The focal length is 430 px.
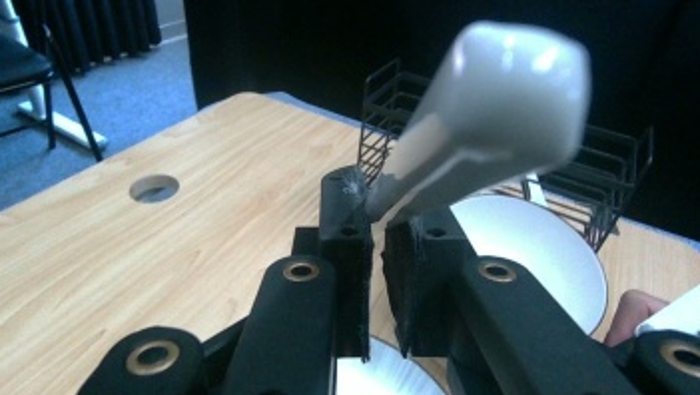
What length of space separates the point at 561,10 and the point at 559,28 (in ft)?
0.14

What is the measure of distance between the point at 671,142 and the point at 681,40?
0.25 meters

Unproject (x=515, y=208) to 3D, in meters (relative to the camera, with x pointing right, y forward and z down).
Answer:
(0.117, 0.313, 0.008)

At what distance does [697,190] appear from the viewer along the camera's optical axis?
113.9 cm

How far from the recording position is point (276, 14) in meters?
1.47

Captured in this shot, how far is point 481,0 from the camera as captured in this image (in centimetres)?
115.6

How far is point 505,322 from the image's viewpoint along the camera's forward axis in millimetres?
62

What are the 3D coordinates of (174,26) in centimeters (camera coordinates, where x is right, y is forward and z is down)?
(-101.5, 243.2, -98.6)

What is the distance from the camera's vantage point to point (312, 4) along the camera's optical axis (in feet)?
4.63

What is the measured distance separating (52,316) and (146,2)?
228.3 cm

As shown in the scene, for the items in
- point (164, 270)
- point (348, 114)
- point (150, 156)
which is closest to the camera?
point (164, 270)

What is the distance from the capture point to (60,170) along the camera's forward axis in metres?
1.41

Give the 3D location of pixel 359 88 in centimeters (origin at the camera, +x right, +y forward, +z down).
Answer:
(3.3, 149.2, -37.6)

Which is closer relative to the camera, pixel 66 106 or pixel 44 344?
pixel 44 344

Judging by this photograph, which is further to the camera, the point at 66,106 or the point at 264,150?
the point at 66,106

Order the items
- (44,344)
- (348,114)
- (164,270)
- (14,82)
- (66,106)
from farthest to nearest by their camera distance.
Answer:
1. (66,106)
2. (348,114)
3. (14,82)
4. (164,270)
5. (44,344)

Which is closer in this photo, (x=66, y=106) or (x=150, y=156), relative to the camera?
(x=150, y=156)

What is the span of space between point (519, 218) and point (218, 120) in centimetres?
40.9

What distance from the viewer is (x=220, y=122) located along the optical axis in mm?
566

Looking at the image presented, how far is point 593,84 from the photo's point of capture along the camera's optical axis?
112.1cm

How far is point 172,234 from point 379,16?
1.12 meters

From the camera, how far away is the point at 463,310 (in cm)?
7.3

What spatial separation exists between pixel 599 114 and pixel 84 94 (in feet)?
6.46
